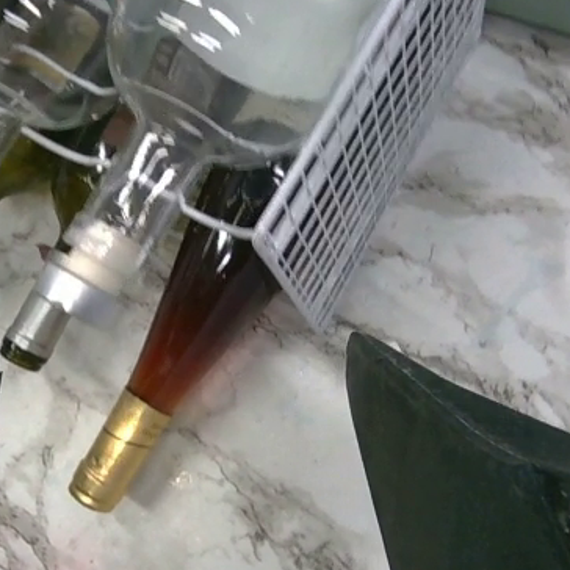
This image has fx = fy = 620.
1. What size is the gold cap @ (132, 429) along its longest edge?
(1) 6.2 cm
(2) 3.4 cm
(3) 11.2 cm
1
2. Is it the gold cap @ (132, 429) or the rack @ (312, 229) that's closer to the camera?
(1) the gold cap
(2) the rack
2
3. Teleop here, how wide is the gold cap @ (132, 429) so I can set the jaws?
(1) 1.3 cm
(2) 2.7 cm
2
